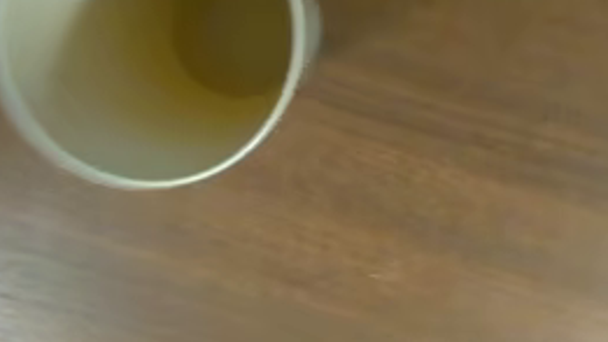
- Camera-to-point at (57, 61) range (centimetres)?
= 26.0
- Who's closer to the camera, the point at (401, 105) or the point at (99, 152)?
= point at (99, 152)
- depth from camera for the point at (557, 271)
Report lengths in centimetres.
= 39.1
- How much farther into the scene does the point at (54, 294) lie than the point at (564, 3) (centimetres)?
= 6.6
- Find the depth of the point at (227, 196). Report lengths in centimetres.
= 40.9
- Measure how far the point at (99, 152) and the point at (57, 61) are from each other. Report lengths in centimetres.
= 3.7
